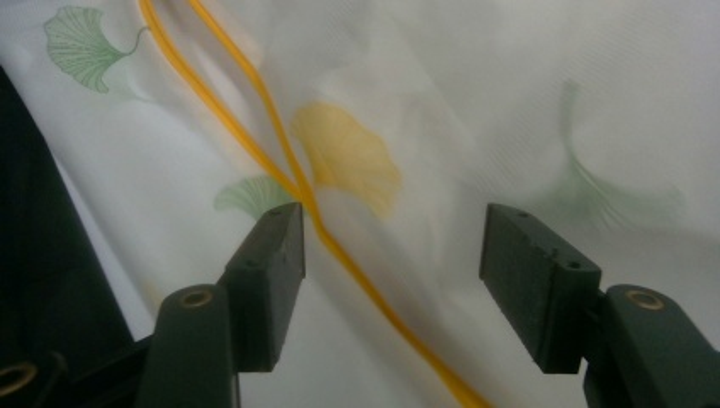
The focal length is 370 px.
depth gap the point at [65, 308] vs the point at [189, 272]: 0.061 m
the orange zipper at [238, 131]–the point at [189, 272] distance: 0.070 m
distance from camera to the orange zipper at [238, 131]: 0.180 m
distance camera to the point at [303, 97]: 0.171 m
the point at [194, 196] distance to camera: 0.171 m
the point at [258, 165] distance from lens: 0.176 m
